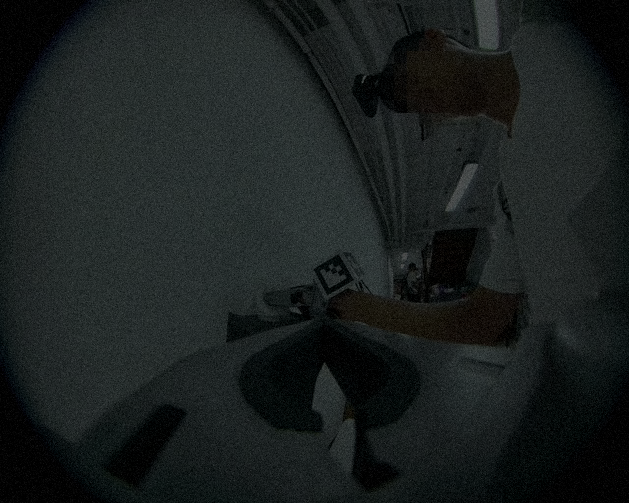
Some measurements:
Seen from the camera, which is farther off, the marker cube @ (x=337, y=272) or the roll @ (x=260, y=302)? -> roll
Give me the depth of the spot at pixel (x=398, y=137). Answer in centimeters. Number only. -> 111.2
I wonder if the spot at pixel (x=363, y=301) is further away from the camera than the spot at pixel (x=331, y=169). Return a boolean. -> false
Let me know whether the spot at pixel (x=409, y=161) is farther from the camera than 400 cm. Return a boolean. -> false
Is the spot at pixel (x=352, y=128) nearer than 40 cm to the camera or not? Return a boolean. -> false
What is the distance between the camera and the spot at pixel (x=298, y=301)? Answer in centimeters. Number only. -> 27.5
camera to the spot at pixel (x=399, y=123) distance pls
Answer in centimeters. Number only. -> 97.5
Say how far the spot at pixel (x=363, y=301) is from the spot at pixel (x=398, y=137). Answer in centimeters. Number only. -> 163.1
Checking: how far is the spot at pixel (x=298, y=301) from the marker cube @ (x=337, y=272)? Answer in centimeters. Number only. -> 9.7
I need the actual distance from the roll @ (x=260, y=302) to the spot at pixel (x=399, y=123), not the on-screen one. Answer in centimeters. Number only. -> 166.6
